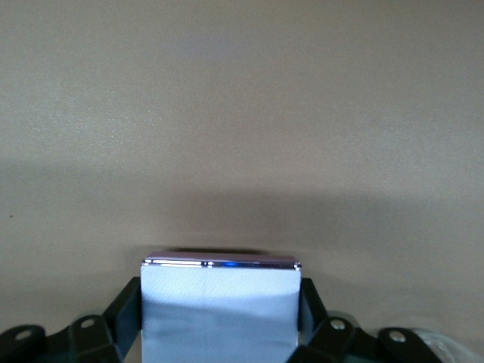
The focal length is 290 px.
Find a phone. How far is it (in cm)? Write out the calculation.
Pixel: (215, 308)
Endpoints: (142, 307), (298, 307)
Size in the image = 298 − 142 = 156 px
True size ≈ 7.2 cm
Distance = focal length × true size ÷ size in the image = 290 × 7.2 ÷ 156 = 13.4 cm
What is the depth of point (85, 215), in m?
0.156
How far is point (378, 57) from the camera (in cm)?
16.3
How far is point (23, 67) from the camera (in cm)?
15.0
